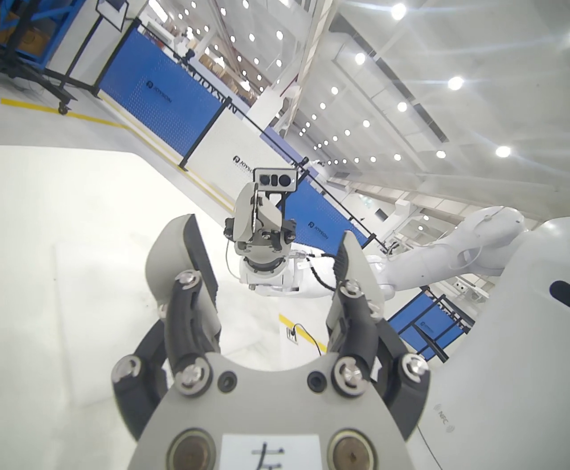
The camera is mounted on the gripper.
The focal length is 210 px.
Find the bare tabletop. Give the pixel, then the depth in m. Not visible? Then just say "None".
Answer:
(67, 199), 0.32 m
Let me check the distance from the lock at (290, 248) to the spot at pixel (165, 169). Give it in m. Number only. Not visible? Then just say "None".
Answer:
None
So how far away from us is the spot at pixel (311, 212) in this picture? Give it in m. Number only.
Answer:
3.54
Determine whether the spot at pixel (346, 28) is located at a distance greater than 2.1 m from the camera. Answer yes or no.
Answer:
yes
